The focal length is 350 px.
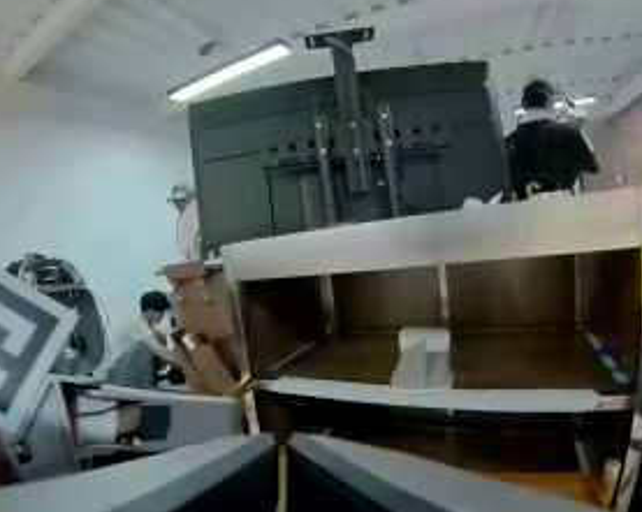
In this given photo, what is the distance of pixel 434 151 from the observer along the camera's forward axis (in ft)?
3.937

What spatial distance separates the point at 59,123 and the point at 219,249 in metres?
2.387

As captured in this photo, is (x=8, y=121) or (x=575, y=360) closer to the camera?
(x=575, y=360)

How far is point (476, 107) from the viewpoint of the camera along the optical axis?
124.4 centimetres

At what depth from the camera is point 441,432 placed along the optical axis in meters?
0.958

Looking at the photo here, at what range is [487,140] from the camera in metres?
1.239

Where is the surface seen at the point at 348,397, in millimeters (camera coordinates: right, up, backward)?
(58, -280, -668)

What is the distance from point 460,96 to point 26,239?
291.5cm

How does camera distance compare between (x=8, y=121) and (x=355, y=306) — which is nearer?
(x=355, y=306)

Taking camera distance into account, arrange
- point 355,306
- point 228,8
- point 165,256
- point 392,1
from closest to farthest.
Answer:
point 355,306, point 228,8, point 392,1, point 165,256

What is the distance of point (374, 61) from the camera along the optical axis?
11.615 feet

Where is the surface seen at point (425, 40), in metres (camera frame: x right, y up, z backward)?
(1.117, 2.220, -3.278)

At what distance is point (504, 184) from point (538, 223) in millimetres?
887

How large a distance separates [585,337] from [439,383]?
0.417 metres

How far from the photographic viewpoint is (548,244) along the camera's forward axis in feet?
1.515

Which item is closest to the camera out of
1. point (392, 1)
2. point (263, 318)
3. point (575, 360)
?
point (575, 360)

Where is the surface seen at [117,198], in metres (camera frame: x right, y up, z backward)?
(-1.845, 0.537, -2.844)

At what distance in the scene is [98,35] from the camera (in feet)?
6.932

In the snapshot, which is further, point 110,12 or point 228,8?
point 228,8

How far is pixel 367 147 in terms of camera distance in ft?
3.832

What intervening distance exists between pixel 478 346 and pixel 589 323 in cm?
28.8

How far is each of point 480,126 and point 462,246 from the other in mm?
950

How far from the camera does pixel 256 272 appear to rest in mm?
691
